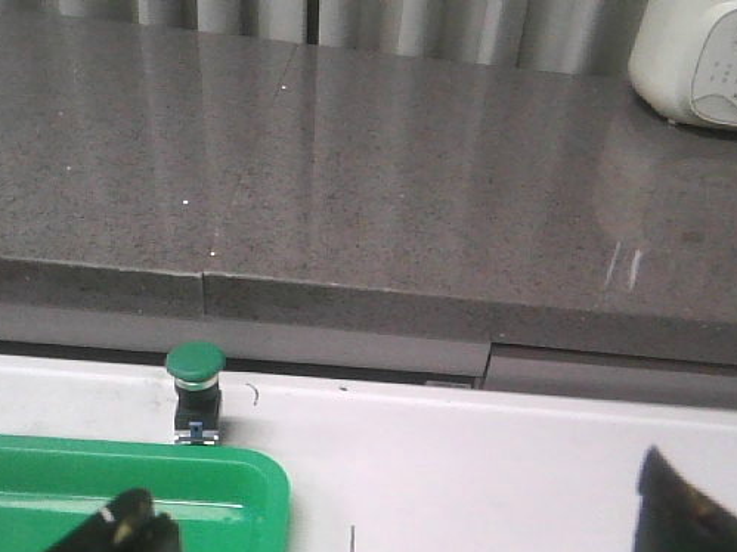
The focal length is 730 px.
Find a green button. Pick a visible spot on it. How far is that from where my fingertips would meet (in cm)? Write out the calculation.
Where the fingertips would meet: at (405, 536), depth ~ 11.7 cm
Green button: at (192, 362), depth ~ 48.3 cm
Ahead = object depth - fingertip depth = 48.3 - 11.7 = 36.6 cm
Right of the fingertips ~ -13.2 cm
Down from the fingertips ~ -1.5 cm
Total distance = sqrt(ahead**2 + right**2 + down**2) = sqrt(36.6**2 + (-13.2)**2 + (-1.5)**2) = 38.9 cm
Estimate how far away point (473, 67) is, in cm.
102.3
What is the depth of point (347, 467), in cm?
52.2
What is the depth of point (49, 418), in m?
0.530
